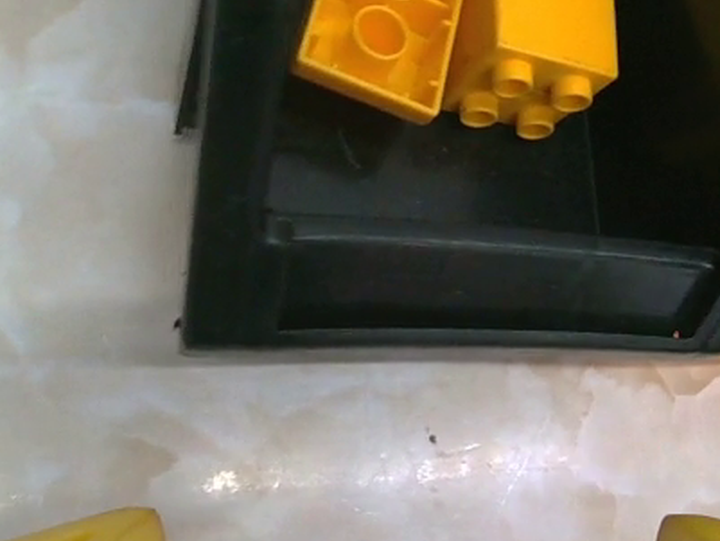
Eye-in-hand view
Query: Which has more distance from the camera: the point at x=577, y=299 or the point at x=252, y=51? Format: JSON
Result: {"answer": "point at x=577, y=299"}
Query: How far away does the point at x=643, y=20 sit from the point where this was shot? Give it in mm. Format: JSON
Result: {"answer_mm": 176}
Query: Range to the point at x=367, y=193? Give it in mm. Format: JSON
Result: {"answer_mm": 168}
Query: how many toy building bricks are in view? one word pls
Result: Two
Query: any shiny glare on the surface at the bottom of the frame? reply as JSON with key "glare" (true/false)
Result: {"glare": true}
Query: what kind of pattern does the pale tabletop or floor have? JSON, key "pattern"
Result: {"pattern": "marbled"}
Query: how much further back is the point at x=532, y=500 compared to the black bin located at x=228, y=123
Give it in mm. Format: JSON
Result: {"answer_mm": 68}
